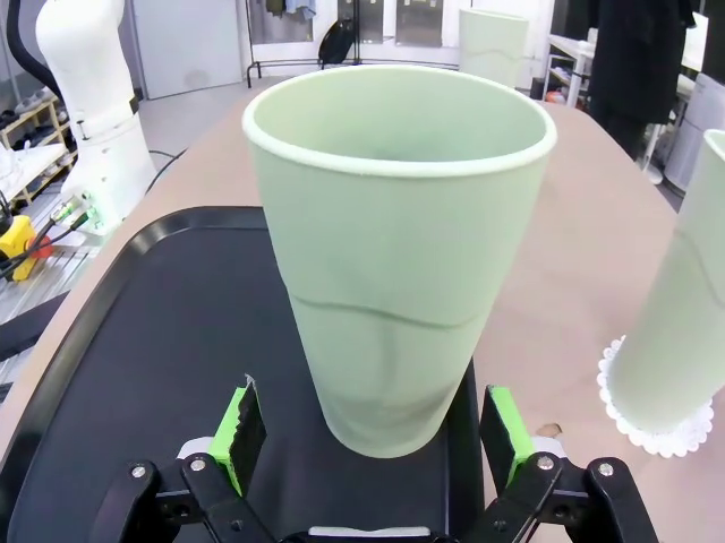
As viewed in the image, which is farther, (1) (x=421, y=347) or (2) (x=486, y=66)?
(2) (x=486, y=66)

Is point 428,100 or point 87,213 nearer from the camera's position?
point 428,100

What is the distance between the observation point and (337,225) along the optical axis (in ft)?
0.291

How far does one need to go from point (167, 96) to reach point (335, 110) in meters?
4.267

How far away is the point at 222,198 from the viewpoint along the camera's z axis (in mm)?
375

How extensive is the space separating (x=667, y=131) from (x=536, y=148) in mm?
3271

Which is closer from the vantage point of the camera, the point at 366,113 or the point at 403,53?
the point at 366,113

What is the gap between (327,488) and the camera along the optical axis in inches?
7.04

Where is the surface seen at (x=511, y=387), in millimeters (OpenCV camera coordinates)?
(85, 60, 225)

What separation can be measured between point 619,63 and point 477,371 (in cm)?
184.6

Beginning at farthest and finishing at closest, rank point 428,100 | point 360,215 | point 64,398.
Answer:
1. point 64,398
2. point 428,100
3. point 360,215

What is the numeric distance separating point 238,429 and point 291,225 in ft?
0.200

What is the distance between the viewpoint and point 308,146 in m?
0.137

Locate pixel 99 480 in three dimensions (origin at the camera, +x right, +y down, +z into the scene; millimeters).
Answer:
(-143, 105, 170)

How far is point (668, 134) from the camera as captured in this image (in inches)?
89.74

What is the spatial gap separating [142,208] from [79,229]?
28.7cm

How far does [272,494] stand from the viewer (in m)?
0.175

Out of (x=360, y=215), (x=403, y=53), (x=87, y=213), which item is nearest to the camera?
(x=360, y=215)

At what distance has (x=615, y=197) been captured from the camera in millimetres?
389

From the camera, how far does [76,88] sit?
414 mm

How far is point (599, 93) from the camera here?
1.571 meters

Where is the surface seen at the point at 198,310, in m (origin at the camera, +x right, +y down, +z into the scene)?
(-0.112, 0.017, 0.260)

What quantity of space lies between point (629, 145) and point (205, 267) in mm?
2044
